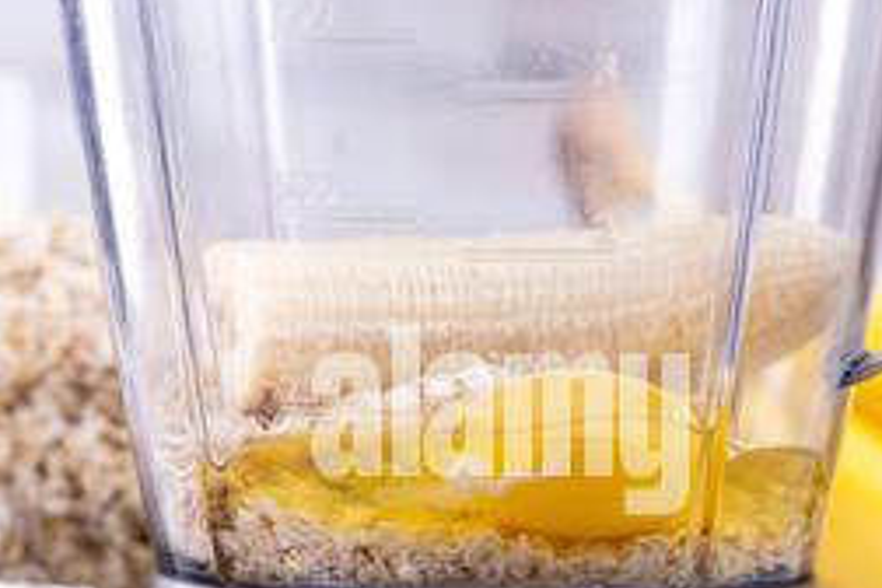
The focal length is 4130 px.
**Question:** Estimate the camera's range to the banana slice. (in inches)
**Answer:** 26.2

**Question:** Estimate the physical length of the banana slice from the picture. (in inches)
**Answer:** 4.1

